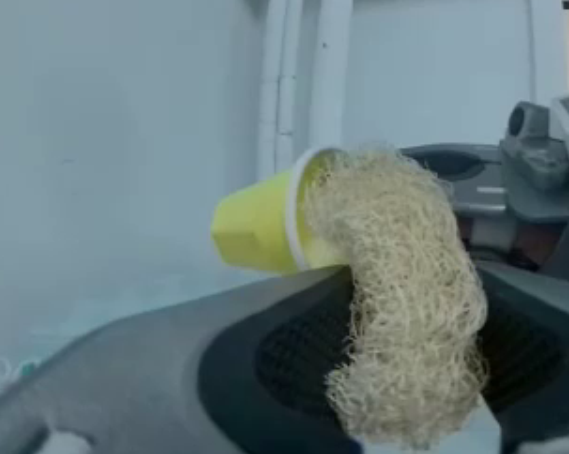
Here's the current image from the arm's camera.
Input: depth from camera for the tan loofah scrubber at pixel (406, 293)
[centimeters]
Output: approx. 8.4 cm
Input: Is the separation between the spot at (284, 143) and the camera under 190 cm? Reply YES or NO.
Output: YES
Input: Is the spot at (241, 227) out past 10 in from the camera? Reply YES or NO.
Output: NO
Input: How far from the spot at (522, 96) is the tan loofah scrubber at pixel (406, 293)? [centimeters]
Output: approx. 84.7 cm
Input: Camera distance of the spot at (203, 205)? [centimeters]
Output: approx. 110.5 cm
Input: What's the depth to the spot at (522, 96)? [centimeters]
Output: approx. 53.8 cm
